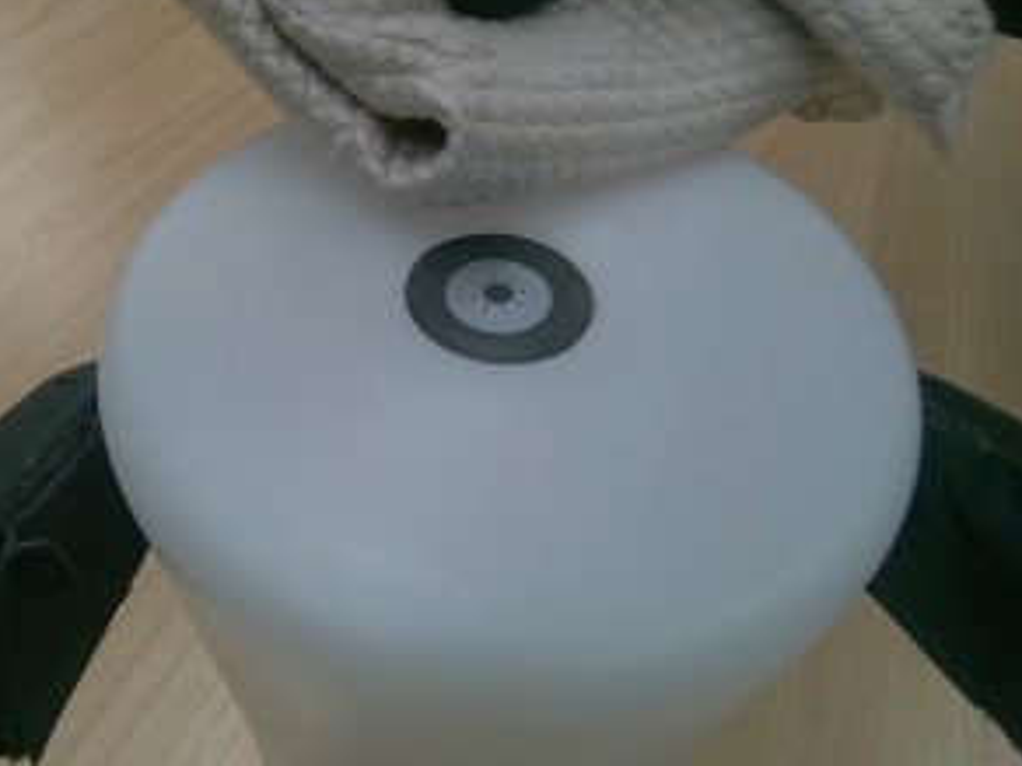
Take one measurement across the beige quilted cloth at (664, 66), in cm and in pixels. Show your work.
Actual size ≈ 8.1 cm
Endpoints: (246, 66), (978, 66)
Apparent size = 978 - 246 = 732 px
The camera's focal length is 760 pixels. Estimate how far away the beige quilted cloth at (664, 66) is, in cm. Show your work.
Distance = focal length × actual size / apparent size = 760 × 8.1 / 732 = 8.4 cm
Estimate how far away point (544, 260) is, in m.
0.072
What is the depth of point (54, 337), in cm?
23.4
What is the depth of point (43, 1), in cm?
38.2
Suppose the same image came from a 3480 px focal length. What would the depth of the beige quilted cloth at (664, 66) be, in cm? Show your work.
Distance = focal length × actual size / apparent size = 3480 × 8.1 / 732 = 38.5 cm
